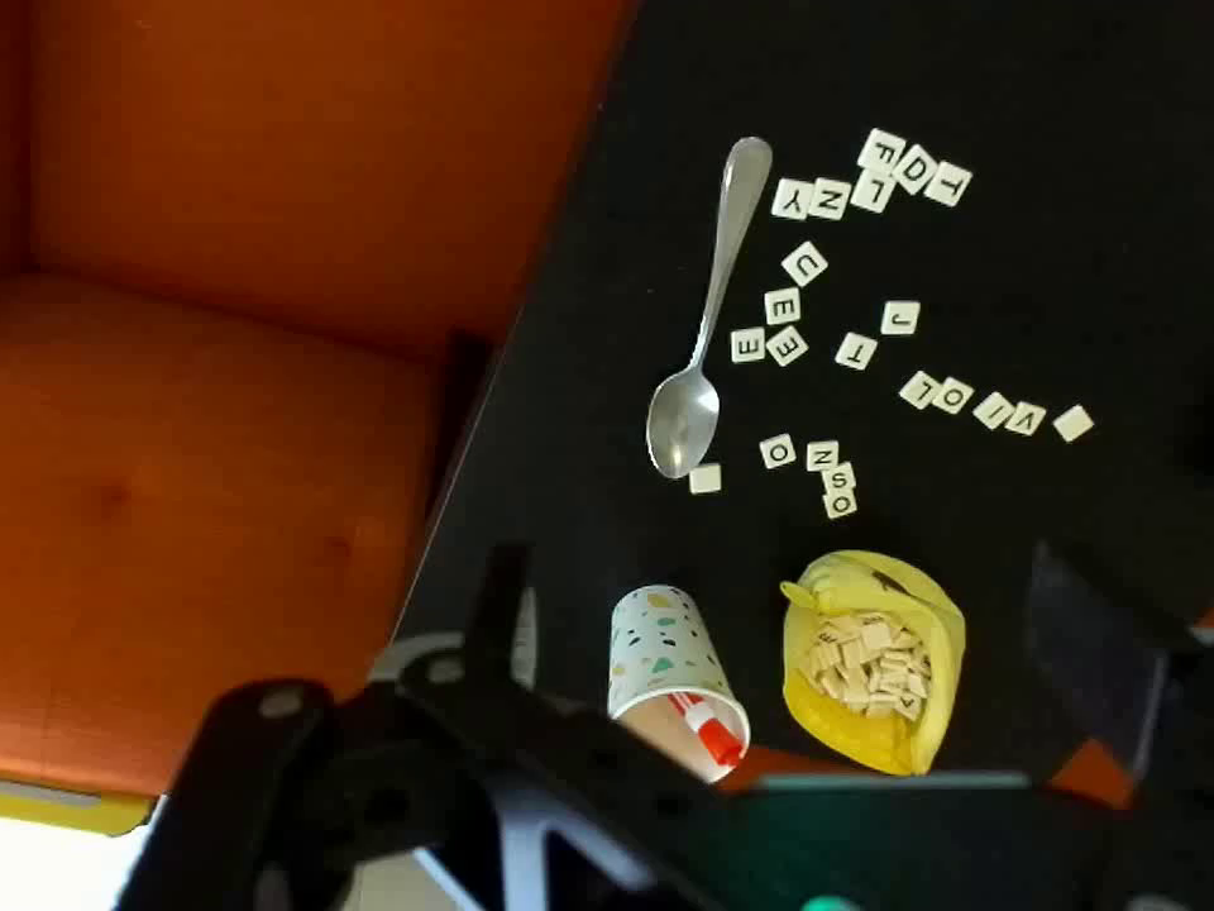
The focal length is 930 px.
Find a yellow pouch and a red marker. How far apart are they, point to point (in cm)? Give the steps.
Yellow pouch: pixel (845, 583), depth: about 58.6 cm
Red marker: pixel (693, 706), depth: about 57.1 cm
Offset across the image: about 12.2 cm
Depth offset = 58.6 - 57.1 = 1.5 cm
Straight-line distance = sqrt(offset across the image^2 + depth offset^2) = sqrt(12.2^2 + 1.5^2) = 12.3 cm
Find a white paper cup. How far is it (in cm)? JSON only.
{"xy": [660, 653], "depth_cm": 56.2}
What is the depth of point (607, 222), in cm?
49.0
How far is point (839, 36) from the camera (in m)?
0.45
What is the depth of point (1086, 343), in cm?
55.2
